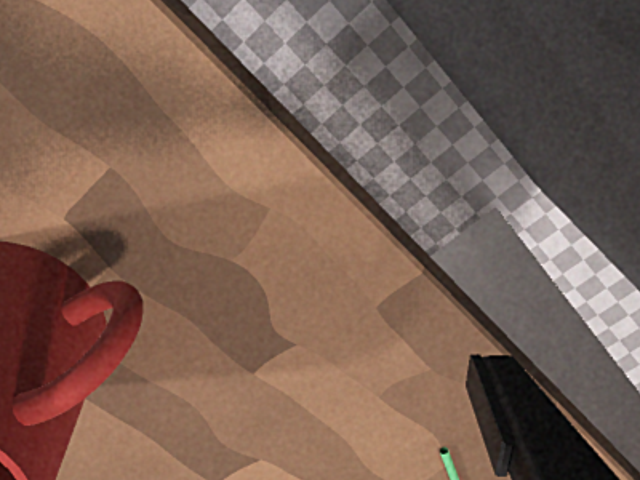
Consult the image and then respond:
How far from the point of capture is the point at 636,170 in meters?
0.324

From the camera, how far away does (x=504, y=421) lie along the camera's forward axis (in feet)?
0.329

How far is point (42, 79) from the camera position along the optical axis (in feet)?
0.649

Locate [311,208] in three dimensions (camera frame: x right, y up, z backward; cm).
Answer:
(-0.4, 1.2, -23.1)

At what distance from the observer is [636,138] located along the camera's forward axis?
27.4cm

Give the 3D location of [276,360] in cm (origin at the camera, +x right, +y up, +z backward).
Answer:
(-2.0, -5.4, -26.6)

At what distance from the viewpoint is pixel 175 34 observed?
19.4 cm

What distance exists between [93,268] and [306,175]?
94 mm

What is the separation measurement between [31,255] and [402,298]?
150mm

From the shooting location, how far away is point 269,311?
9.95 inches

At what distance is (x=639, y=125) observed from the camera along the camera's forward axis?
254 mm

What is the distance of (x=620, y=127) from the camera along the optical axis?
284mm

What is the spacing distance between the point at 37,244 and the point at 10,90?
0.061 metres

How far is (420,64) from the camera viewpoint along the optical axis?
45.12 inches

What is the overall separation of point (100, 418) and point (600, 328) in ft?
4.819

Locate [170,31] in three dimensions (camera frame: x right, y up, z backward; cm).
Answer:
(-5.0, 6.9, -19.4)
